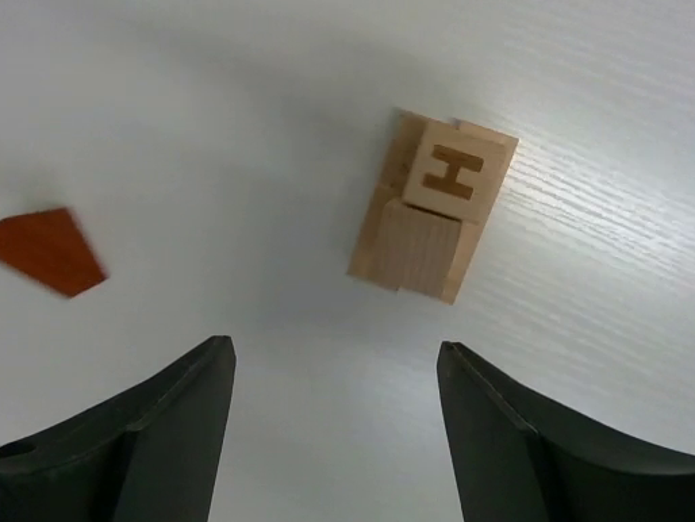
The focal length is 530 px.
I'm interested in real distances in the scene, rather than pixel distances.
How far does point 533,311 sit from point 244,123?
0.156 meters

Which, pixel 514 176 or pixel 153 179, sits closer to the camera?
pixel 514 176

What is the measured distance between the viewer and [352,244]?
0.246 metres

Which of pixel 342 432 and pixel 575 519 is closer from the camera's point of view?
pixel 575 519

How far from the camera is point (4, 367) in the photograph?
296 millimetres

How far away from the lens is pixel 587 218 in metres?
0.227

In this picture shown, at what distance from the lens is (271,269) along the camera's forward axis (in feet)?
0.840

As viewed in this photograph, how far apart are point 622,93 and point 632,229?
55 mm

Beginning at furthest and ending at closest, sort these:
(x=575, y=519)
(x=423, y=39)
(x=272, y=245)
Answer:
(x=272, y=245) > (x=423, y=39) > (x=575, y=519)

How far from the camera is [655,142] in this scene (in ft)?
0.711

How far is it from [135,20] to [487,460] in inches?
9.41

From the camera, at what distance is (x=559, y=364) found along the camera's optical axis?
0.241 metres

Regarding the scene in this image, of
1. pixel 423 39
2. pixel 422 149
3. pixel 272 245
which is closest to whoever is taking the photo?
pixel 422 149

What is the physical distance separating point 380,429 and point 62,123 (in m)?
0.217

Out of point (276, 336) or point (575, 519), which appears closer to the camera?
point (575, 519)

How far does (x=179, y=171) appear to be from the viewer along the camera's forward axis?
254mm

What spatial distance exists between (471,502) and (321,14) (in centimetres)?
19.9

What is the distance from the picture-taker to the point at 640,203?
222mm

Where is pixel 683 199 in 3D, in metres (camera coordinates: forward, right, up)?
(0.219, 0.138, 0.025)

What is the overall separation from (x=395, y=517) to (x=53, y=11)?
0.982 ft

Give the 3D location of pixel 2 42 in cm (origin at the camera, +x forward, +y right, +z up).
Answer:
(25.6, -16.7, 10.6)

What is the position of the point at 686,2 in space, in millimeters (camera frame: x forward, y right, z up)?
(205, 129, 99)

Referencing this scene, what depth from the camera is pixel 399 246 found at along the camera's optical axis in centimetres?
20.2
